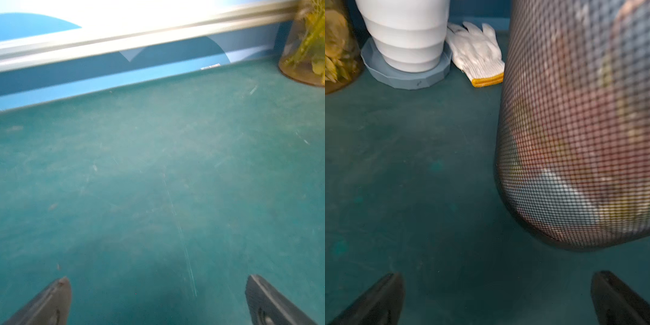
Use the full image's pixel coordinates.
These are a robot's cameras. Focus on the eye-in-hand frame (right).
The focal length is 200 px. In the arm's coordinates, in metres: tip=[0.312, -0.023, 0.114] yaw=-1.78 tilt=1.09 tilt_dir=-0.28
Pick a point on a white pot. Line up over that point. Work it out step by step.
White pot: pixel (403, 34)
Spot straight below the gripper: (476, 309)
Error right in the image: about -0.115 m
Error up in the image: about 0.274 m
Image right, in the arm's axes = (cos(yaw), sin(yaw)) = (cos(-1.78), sin(-1.78)) = (-0.208, -0.978)
Image up, in the arm's axes = (-sin(yaw), cos(yaw)) = (0.978, -0.208)
Move = error right * image right + error up * image up = -0.115 * (-0.208, -0.978) + 0.274 * (0.978, -0.208) = (0.292, 0.055) m
Goal = tip + move = (0.312, -0.023) + (0.292, 0.055) = (0.604, 0.032) m
Distance to move = sqrt(0.292^2 + 0.055^2) = 0.297 m
Lined up already (within 0.02 m)? 0.297 >= 0.02, so no
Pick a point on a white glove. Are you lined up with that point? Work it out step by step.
White glove: pixel (477, 56)
Spot straight below the gripper: (476, 309)
Error right in the image: about -0.021 m
Error up in the image: about 0.353 m
Image right, in the arm's axes = (cos(yaw), sin(yaw)) = (cos(-1.78), sin(-1.78)) = (-0.208, -0.978)
Image up, in the arm's axes = (-sin(yaw), cos(yaw)) = (0.978, -0.208)
Move = error right * image right + error up * image up = -0.021 * (-0.208, -0.978) + 0.353 * (0.978, -0.208) = (0.350, -0.053) m
Goal = tip + move = (0.312, -0.023) + (0.350, -0.053) = (0.662, -0.076) m
Distance to move = sqrt(0.350^2 + (-0.053)^2) = 0.354 m
Lined up (within 0.02 m)? 0.354 >= 0.02, so no
